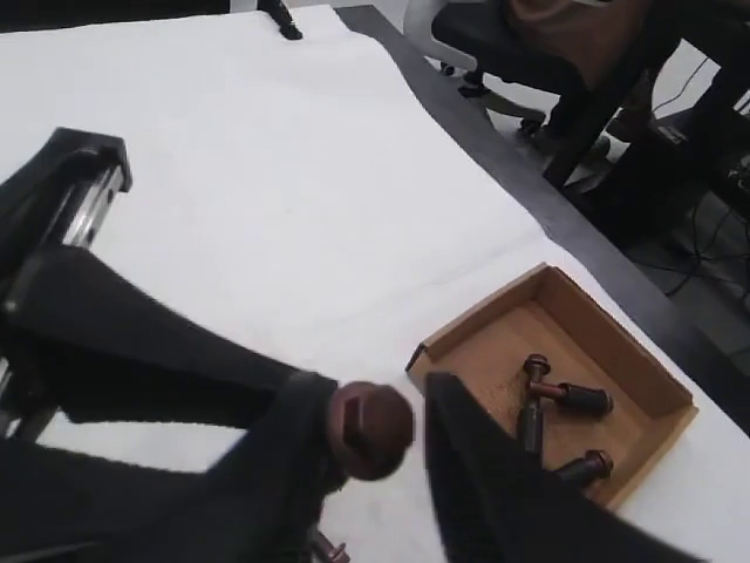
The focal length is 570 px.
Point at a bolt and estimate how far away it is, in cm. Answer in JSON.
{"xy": [369, 428], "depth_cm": 11.0}
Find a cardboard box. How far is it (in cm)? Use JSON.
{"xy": [628, 345], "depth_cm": 45.4}
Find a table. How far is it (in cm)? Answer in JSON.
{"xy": [293, 175], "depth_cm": 52.1}
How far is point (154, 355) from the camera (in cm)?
12.5
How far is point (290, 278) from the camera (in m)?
0.450
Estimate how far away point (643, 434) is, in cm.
44.2
